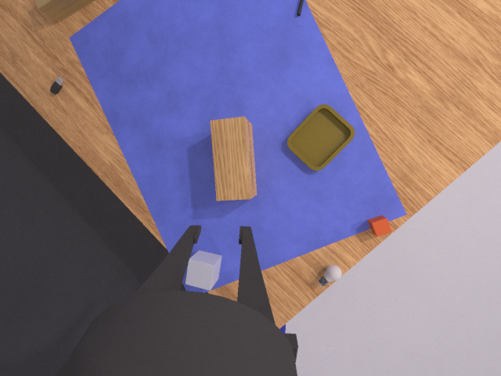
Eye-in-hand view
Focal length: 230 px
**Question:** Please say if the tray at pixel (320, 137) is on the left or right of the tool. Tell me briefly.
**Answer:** Right, I think.

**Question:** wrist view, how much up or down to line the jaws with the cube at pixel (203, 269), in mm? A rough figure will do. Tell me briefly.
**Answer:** Around 192 mm down, I think.

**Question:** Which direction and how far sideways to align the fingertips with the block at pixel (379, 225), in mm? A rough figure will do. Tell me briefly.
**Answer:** From here, 224 mm to the right.

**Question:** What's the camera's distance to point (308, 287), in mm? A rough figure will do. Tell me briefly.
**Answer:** It's about 422 mm away.

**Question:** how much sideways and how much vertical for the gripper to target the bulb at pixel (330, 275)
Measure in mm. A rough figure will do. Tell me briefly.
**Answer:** About 155 mm to the right and 189 mm down.

